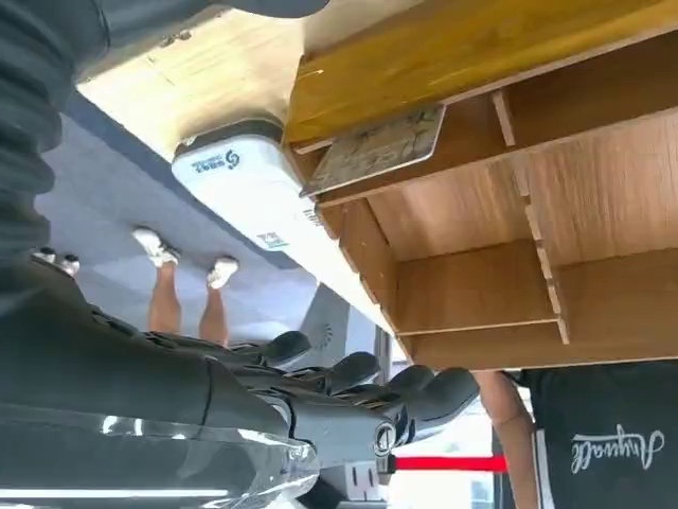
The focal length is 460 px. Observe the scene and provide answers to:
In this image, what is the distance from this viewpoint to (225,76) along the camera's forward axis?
0.872 feet

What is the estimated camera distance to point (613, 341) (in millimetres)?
236

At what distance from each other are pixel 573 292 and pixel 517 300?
3.8 centimetres

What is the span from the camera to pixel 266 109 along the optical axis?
0.28 m

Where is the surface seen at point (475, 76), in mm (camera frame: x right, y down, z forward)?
(52, -68, 173)

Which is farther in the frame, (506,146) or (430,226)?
(430,226)

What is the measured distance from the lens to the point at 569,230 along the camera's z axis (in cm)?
25.3

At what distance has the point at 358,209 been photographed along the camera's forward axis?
0.879 feet

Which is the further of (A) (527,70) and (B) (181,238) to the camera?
(B) (181,238)

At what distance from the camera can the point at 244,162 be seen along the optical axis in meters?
0.29

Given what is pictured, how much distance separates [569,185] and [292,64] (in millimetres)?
162

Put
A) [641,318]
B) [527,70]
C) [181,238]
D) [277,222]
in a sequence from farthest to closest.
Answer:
[181,238]
[277,222]
[641,318]
[527,70]

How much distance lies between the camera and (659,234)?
0.24 metres

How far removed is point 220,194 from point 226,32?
0.11 m

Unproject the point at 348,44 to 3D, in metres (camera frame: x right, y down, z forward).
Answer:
(0.005, -0.105, 0.228)

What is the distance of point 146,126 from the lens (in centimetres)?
30.9

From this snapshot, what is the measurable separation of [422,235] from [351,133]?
10.3 centimetres

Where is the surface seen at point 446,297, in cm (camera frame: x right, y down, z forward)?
(6.5, 2.6, 27.3)

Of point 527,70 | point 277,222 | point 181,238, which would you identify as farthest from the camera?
point 181,238

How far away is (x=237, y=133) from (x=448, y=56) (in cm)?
14.5

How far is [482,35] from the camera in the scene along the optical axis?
179 millimetres

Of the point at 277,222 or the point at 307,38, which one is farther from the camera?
the point at 277,222

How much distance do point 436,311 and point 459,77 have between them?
0.14 m
